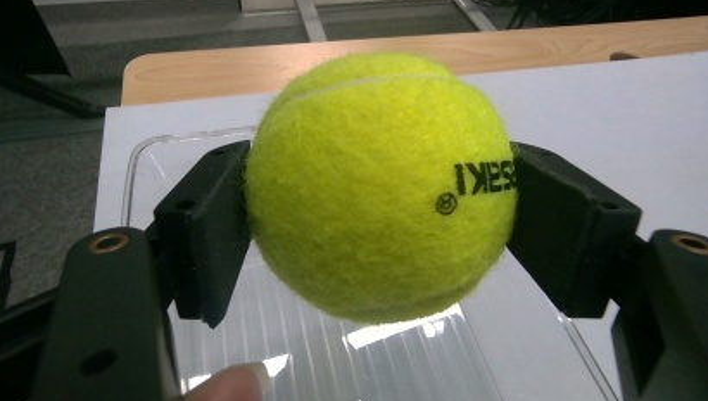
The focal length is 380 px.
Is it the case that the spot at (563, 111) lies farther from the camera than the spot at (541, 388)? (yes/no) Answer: Yes.
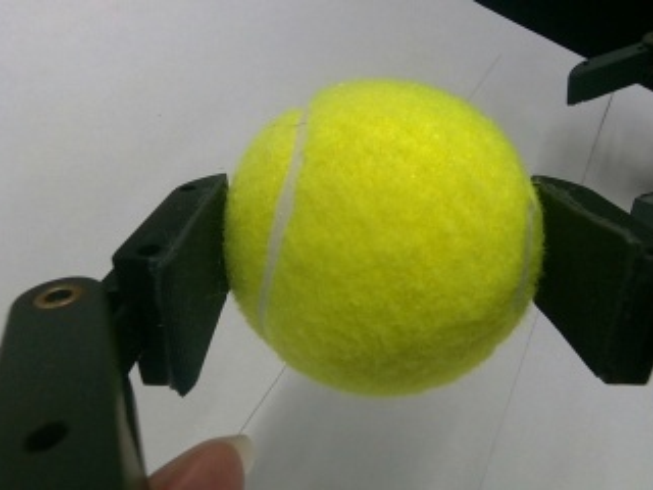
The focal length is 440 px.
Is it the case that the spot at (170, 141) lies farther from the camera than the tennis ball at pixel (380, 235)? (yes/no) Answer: Yes.
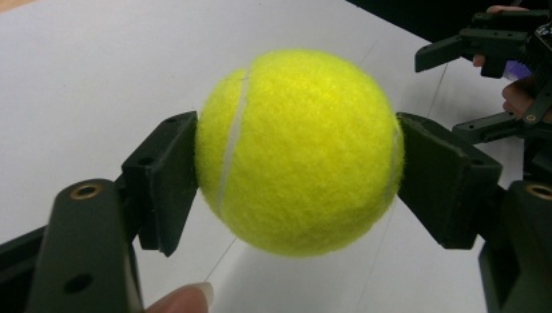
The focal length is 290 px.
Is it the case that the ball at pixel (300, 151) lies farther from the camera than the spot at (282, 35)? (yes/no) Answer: No.
